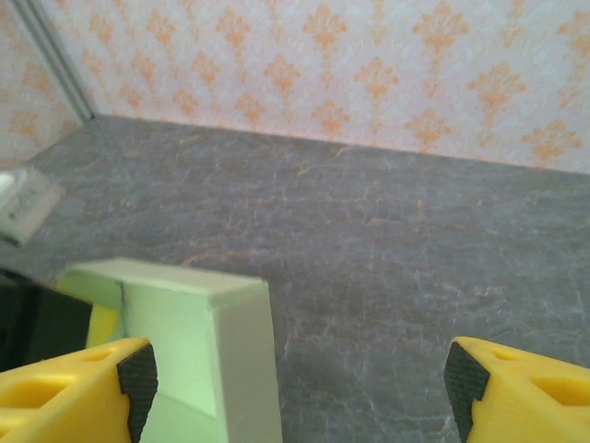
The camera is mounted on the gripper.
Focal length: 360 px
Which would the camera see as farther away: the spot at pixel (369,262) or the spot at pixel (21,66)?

the spot at pixel (21,66)

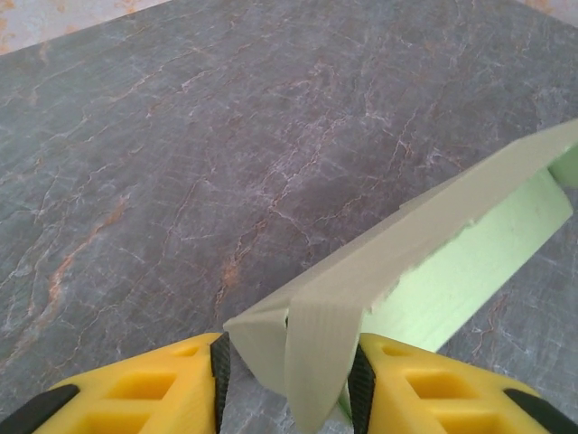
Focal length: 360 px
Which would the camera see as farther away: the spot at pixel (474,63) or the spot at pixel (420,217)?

the spot at pixel (474,63)

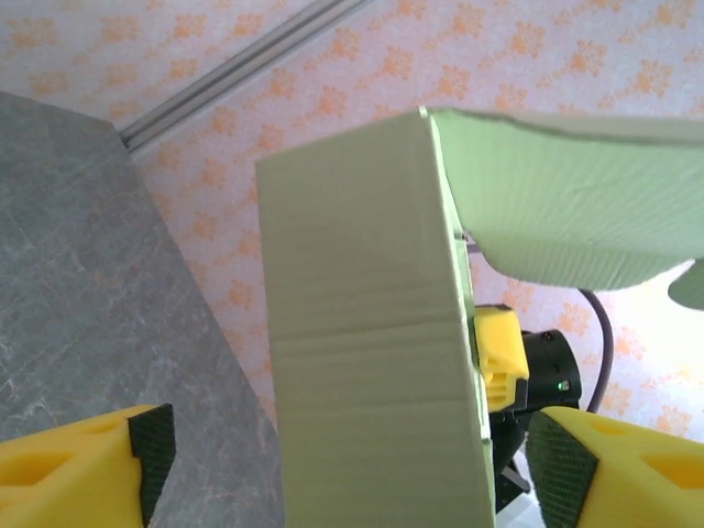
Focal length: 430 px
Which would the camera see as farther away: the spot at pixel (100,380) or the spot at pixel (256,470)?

the spot at pixel (256,470)

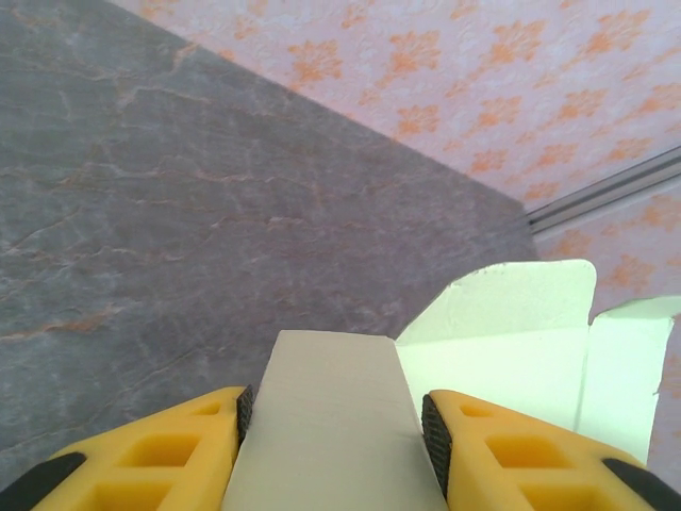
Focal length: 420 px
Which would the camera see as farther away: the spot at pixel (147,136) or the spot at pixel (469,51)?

the spot at pixel (469,51)

